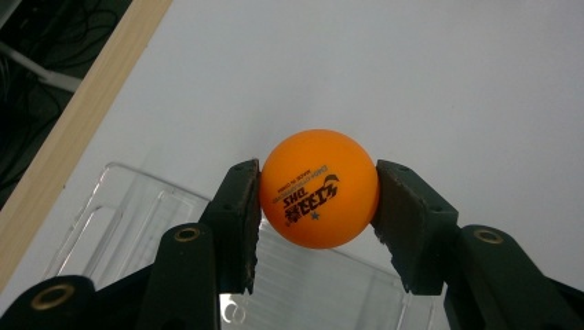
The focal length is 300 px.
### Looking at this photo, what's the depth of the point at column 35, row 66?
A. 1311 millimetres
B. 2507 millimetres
A.

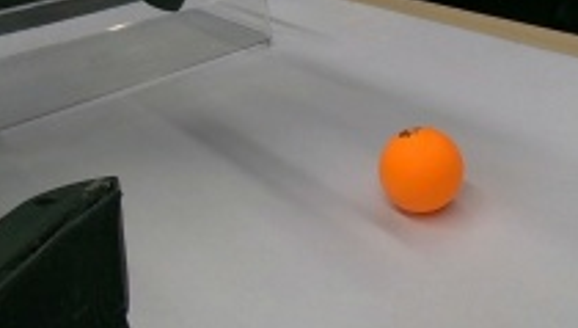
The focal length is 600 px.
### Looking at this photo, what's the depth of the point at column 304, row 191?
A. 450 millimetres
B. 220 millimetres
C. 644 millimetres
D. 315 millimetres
D.

